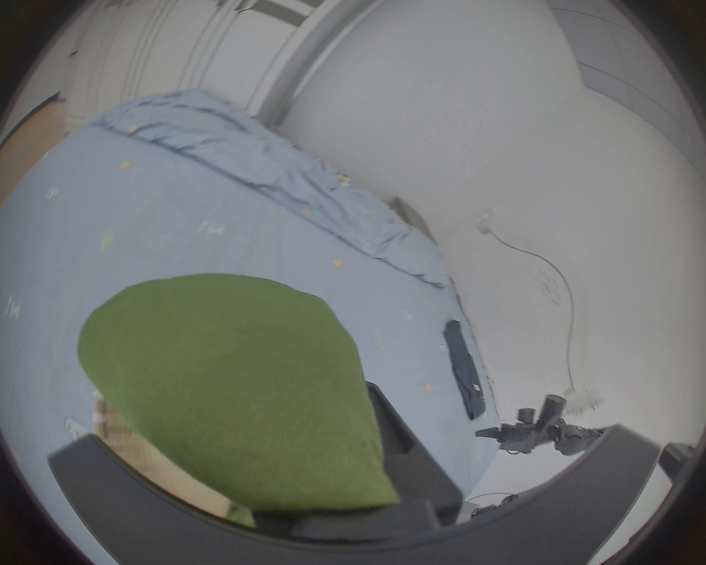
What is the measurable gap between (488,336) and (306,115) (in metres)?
1.886

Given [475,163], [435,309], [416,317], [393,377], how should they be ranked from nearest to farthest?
[393,377]
[416,317]
[435,309]
[475,163]

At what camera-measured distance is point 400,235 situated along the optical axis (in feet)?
2.718

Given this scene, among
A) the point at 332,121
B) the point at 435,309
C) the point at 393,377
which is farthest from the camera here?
the point at 332,121

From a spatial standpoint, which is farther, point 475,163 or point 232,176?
point 475,163

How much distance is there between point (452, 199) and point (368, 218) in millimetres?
1340

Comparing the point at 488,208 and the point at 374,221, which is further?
the point at 488,208

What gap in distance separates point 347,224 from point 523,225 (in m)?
1.226

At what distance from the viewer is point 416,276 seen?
875mm

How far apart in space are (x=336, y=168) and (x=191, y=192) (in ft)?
4.285

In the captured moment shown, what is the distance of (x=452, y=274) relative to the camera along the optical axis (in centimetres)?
134.1

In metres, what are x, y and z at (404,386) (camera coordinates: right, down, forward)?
(0.135, 0.267, 0.448)

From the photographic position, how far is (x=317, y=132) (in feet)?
3.772

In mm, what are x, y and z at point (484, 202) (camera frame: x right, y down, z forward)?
(1058, -646, 1270)

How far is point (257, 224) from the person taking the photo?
0.409m

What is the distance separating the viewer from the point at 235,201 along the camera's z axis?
397mm

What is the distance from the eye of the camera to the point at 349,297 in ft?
1.610

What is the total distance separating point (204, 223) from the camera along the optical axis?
31.7 cm

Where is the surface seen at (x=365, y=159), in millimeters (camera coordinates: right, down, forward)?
(101, -974, 1348)

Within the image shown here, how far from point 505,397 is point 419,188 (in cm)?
171.3

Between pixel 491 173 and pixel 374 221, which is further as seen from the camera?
pixel 491 173

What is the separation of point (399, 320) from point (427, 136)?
1.464 m

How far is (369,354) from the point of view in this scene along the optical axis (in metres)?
0.429
